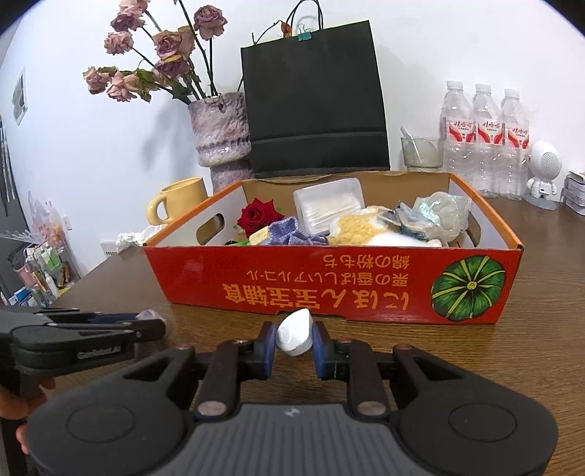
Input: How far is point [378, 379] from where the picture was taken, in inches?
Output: approx. 2.7 in
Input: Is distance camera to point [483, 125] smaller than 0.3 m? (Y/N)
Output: N
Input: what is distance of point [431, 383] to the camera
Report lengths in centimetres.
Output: approx. 6.2 cm
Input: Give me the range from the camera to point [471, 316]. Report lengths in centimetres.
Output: approx. 17.7 cm
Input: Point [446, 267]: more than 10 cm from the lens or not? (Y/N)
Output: Y
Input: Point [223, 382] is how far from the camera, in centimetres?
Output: approx. 6.6 cm
